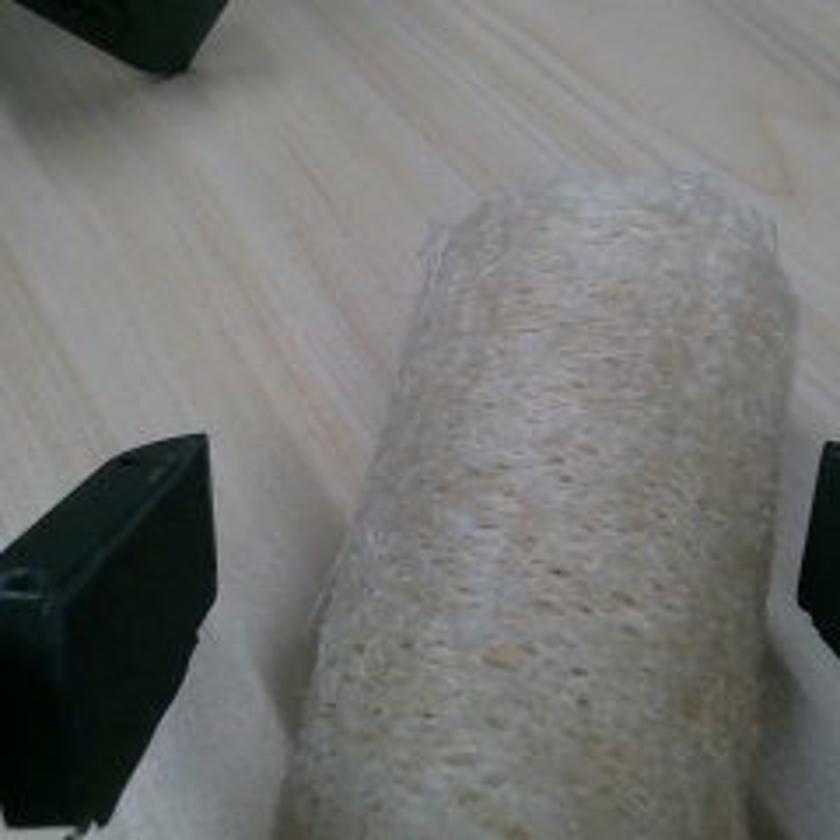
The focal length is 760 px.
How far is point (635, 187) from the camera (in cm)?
8.5
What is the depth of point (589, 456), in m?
0.073
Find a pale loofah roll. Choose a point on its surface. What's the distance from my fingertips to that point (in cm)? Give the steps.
Where the fingertips would meet: pixel (493, 464), depth ≈ 11.2 cm
Pale loofah roll: pixel (533, 691), depth ≈ 6.4 cm
Ahead = object depth − fingertip depth = 6.4 − 11.2 = -4.8 cm
Right of the fingertips ≈ 0.0 cm
Down from the fingertips ≈ 1.6 cm
Total distance = √(ahead² + right² + down²) = √((-4.8)² + 0.0² + 1.6²) = 5.1 cm
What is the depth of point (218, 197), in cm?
15.4
